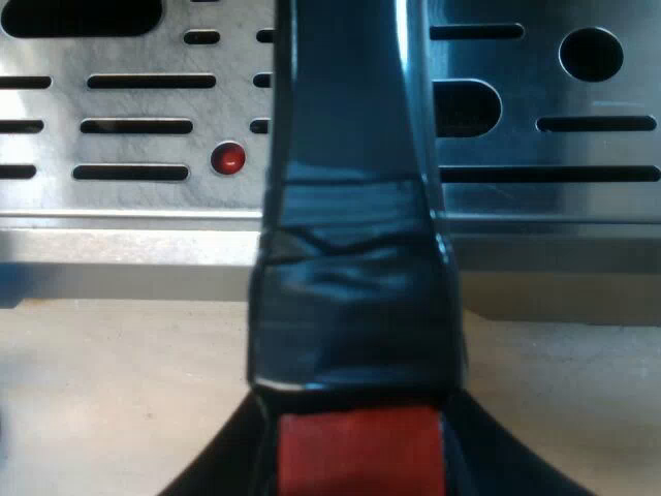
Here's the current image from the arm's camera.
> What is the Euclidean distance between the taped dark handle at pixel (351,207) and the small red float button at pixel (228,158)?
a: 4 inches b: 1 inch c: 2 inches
a
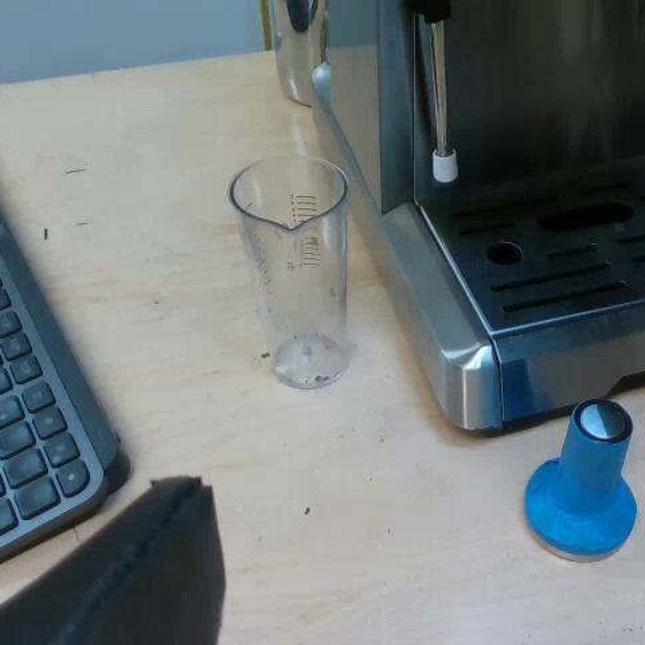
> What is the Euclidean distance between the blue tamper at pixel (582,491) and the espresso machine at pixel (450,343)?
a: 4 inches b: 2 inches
a
